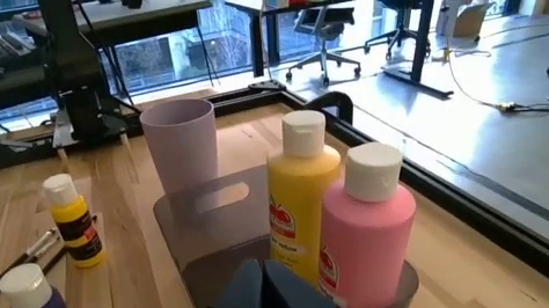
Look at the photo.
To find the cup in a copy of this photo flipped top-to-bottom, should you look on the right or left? Left
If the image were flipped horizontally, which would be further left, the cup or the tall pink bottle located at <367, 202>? The tall pink bottle
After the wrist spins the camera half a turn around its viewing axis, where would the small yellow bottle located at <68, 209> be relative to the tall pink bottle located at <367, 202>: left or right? Right
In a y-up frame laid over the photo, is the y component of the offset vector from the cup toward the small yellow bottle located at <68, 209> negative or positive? Negative
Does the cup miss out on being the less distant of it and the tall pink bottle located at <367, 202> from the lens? Yes
